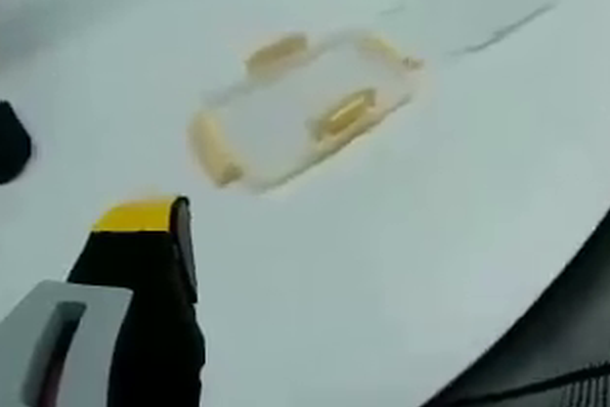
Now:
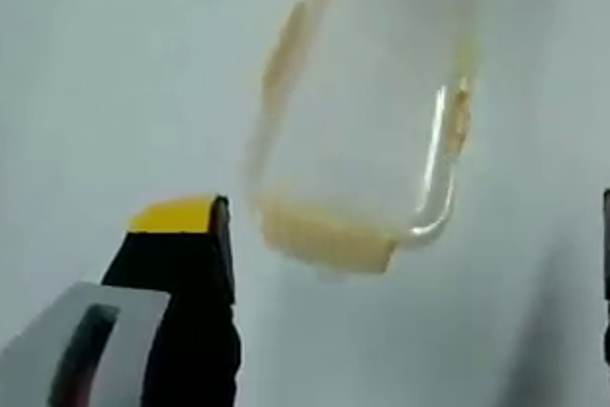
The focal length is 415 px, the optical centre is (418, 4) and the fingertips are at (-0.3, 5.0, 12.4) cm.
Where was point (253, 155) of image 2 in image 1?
[222, 93]
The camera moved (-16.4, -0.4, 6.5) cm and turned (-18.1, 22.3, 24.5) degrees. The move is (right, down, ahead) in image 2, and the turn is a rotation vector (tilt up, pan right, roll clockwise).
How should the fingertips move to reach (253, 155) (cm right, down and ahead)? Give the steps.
Same point in image 1: (222, 93)
Lens distortion: noticeable, but triangulation still works here
Without the rotation = (222, 93) rotated by (18.1, -22.3, -24.5) degrees = (38, 99)
Parallax in x = 38 − 253 = -215 px
Pixels from centre = 38 − 418 = -380 px
Depth = (focal length × move right − pixels from centre × move ahead) ÷ parallax = (415 × (-16.4) − (-380) × 6.5) ÷ (-215) = (-6806 − (-2470)) ÷ (-215) = -4336 ÷ (-215) = 20.2 cm
Right of the camera ≈ -9.0 cm
Down from the camera ≈ 8.2 cm
From the fingertips = (right, down, depth) − fingertips = (-9.0, 8.2, 20.2) − (-0.3, 5.0, 12.4) = (-8.7, 3.2, 7.8) cm
Would closing now pinch that exact spot? no
